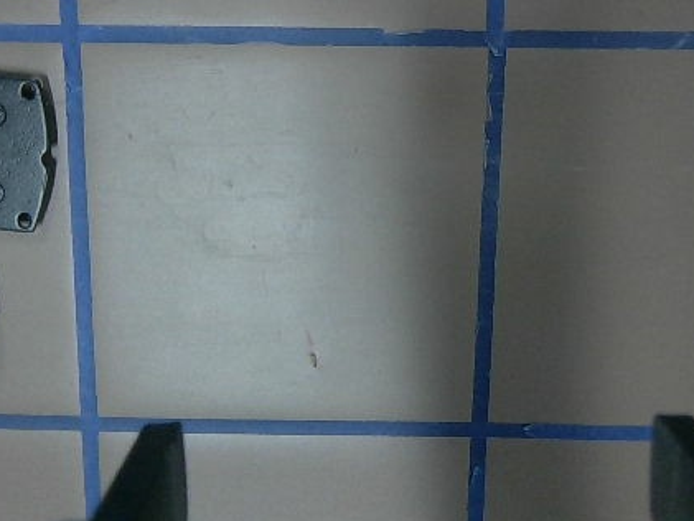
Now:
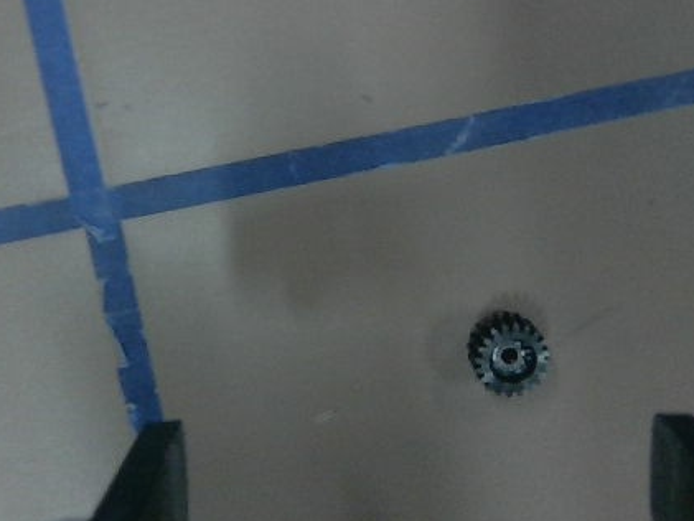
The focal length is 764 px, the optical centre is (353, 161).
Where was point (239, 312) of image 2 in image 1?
[550, 105]
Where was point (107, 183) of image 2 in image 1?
[505, 28]
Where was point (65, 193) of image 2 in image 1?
[484, 28]
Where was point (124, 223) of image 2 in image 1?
[508, 49]
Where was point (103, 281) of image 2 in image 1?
[490, 75]
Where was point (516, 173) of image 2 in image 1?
out of view
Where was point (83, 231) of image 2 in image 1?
[487, 48]
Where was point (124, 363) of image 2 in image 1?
[489, 118]
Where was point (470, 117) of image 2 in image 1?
[687, 32]
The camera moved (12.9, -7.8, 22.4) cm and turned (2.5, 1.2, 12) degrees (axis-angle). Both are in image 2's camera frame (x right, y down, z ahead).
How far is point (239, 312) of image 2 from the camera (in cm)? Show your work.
Same point in image 1: (550, 105)
Lens distortion: small
Without the rotation = (550, 105) rotated by (-2.5, -1.2, -12) degrees = (520, 101)
Shift in x = 520 − 239 = 281 px
Pixels from centre = 520 − 353 = 167 px
Depth = (focal length × move right − pixels from centre × move ahead) ÷ shift = (764 × 12.9 − 167 × 22.4) ÷ 281 = (9855.6 − 3740.8) ÷ 281 = 6114.8 ÷ 281 = 21.8 cm
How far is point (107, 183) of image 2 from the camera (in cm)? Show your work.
Same point in image 1: (505, 28)
Lens distortion: small
Without the rotation = (505, 28) rotated by (-2.5, -1.2, -12) degrees = (460, 36)
Shift in x = 460 − 107 = 353 px
Pixels from centre = 460 − 353 = 107 px
Depth = (focal length × move right − pixels from centre × move ahead) ÷ shift = (764 × 12.9 − 107 × 22.4) ÷ 353 = (9855.6 − 2396.8) ÷ 353 = 7458.8 ÷ 353 = 21.1 cm
